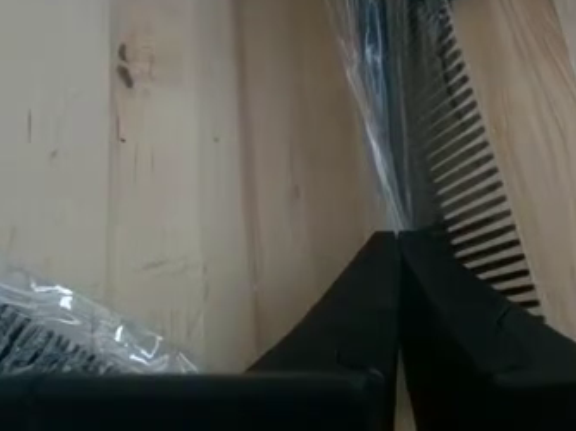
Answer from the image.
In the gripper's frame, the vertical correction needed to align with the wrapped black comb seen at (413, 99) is 3.0 cm up.
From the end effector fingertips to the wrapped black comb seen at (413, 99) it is 3.0 cm.
